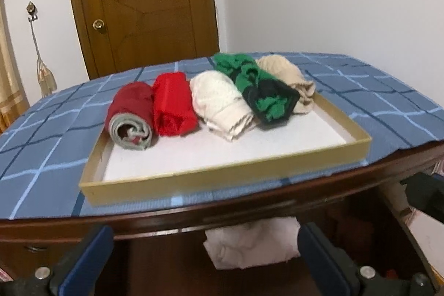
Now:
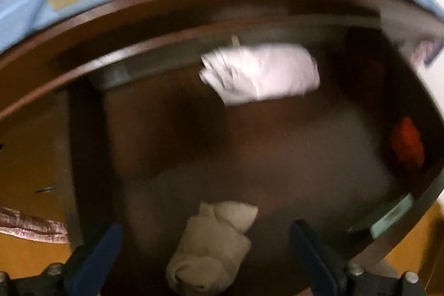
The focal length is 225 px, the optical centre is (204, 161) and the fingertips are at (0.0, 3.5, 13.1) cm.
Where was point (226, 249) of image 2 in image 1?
out of view
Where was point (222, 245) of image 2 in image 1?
out of view
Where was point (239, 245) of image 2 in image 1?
out of view
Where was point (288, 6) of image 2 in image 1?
[258, 207]
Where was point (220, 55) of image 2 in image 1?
[219, 232]
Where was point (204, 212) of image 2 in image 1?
out of view
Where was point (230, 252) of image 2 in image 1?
out of view
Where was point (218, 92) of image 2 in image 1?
[211, 258]
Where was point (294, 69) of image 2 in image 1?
[279, 242]
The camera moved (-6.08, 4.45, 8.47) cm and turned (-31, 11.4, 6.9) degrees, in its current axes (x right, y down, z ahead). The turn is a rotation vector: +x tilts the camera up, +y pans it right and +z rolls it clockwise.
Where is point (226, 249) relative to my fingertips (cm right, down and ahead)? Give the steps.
Match in image 1: out of view, so can't triangulate
Depth by eye ≈ 16.0 cm
Right of the camera ≈ 1.7 cm
Down from the camera ≈ 6.7 cm
Offset = (right, down, depth) − fingertips = (1.7, 6.7, 16.0) − (0.0, 3.5, 13.1) = (1.7, 3.2, 2.9) cm
Between the fingers? no
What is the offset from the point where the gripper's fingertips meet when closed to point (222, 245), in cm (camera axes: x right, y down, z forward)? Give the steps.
Match in image 1: out of view, so can't triangulate
Depth by eye ≈ 16.1 cm
Right of the camera ≈ 1.4 cm
Down from the camera ≈ 6.4 cm
Offset = (right, down, depth) − fingertips = (1.4, 6.4, 16.1) − (0.0, 3.5, 13.1) = (1.4, 2.9, 3.0) cm
Between the fingers? no
